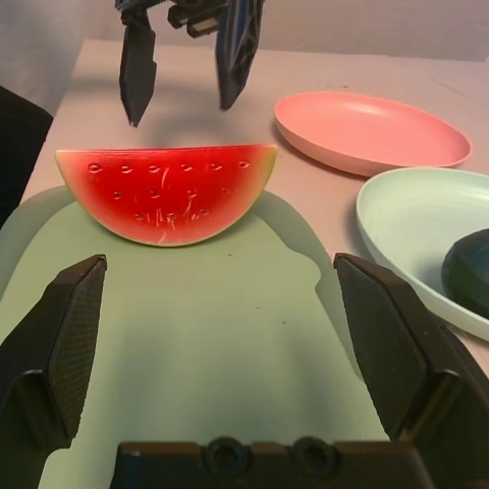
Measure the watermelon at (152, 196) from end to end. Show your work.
Physical span ≈ 11.7 cm
Edge pixels: (78, 199), (259, 194)
Span in the image = sqrt((259 - 78)^2 + (199 - 194)^2) = 181 px
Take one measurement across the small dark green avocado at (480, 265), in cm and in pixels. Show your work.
Physical span ≈ 4.4 cm
Edge pixels: (480, 231), (480, 315)
Span in the image = 315 - 231 = 84 px
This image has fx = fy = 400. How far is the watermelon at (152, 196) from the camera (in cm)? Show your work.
Distance from the camera = focal length * physical span / span in the image = 400 * 11.7 / 181 = 25.9 cm
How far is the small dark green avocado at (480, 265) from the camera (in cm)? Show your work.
Distance from the camera = focal length * physical span / span in the image = 400 * 4.4 / 84 = 21.0 cm
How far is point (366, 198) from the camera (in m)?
0.305
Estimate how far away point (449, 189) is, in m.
0.342
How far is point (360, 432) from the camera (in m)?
0.186
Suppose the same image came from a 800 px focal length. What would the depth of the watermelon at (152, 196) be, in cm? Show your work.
Distance from the camera = focal length * physical span / span in the image = 800 * 11.7 / 181 = 51.7 cm
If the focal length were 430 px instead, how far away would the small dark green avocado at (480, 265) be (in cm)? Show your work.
Distance from the camera = focal length * physical span / span in the image = 430 * 4.4 / 84 = 22.5 cm
